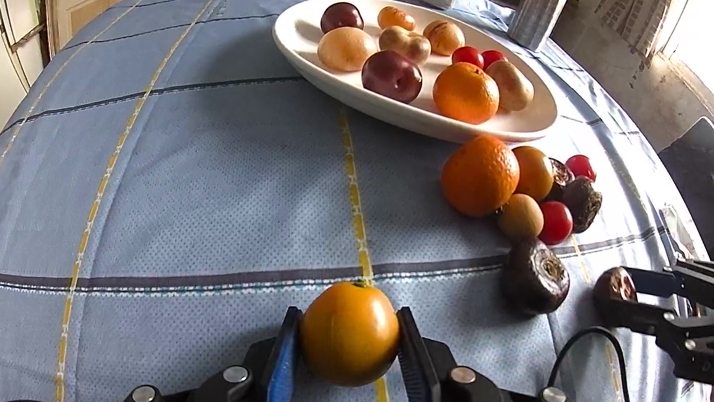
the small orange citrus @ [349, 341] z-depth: 4 inches
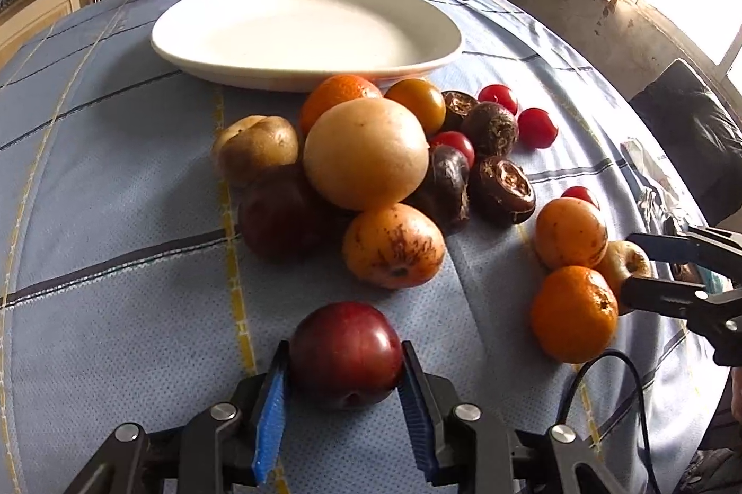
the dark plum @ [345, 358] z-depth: 4 inches
